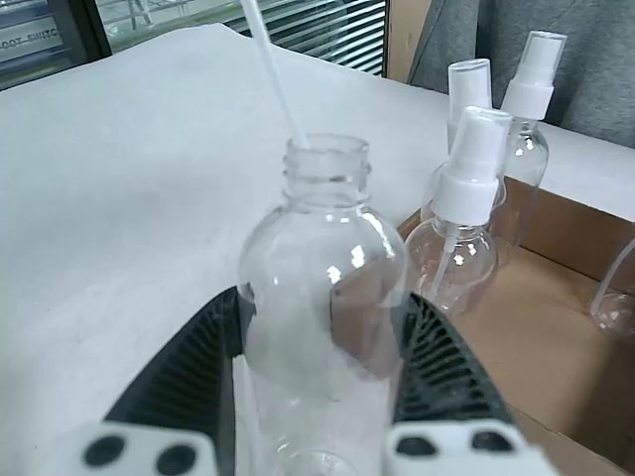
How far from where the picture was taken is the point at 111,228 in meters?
0.355

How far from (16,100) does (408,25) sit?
2.828 ft

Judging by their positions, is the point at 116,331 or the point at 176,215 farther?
the point at 176,215

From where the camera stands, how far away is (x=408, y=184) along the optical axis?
403 millimetres

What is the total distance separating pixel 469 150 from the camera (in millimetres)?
171

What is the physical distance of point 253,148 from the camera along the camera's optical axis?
451 millimetres

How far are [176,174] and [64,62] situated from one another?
0.388 meters

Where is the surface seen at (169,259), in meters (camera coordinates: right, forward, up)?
(-0.116, 0.330, -0.015)

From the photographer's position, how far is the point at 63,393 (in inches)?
9.77

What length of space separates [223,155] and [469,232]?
0.307 meters

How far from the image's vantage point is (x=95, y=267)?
32.3 cm

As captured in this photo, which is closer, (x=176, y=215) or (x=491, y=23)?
(x=176, y=215)

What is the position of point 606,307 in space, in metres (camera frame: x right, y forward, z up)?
(0.177, 0.284, -0.044)

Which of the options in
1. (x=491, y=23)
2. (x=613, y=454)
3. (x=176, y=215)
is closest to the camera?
(x=613, y=454)

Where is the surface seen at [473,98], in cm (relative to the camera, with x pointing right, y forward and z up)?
(6.7, 20.3, 6.3)

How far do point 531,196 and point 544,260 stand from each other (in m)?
0.068

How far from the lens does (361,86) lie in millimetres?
566

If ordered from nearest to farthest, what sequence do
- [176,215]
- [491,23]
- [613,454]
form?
[613,454], [176,215], [491,23]

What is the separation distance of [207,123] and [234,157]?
8.0cm

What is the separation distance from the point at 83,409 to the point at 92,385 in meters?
0.014

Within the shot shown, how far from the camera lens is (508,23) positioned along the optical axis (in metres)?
0.461

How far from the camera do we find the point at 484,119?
0.547 feet

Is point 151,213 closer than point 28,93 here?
Yes
